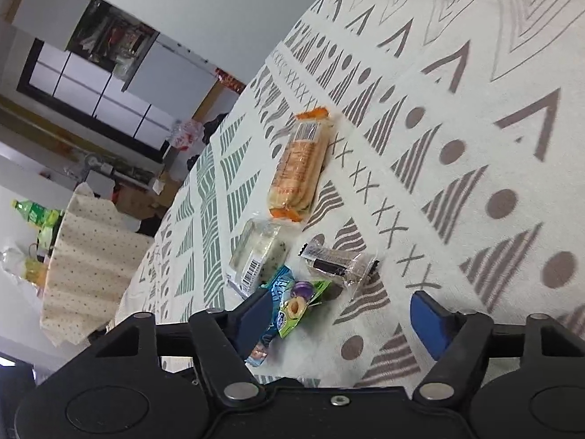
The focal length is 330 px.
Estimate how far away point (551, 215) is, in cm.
13.0
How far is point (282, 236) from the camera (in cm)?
27.6
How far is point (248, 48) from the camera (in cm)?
130.9
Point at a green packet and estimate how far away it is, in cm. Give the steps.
Pixel: (299, 296)
Edge pixels: (279, 333), (308, 281)
Size in the image = √((308 - 279)² + (333 - 281)²) = 60 px
Real size ≈ 4.0 cm
Distance from the camera = focal length · real size / size in the image = 330 · 4.0 / 60 = 22.0 cm
